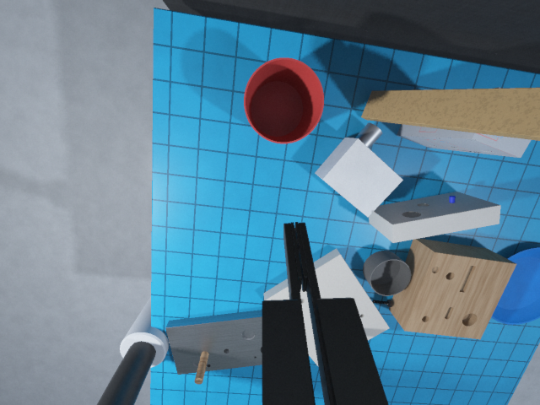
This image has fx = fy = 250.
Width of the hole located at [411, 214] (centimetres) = 2.7
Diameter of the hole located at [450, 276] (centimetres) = 1.5
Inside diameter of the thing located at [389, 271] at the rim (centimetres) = 7.3
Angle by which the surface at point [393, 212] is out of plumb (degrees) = 0
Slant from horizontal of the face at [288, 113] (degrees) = 0
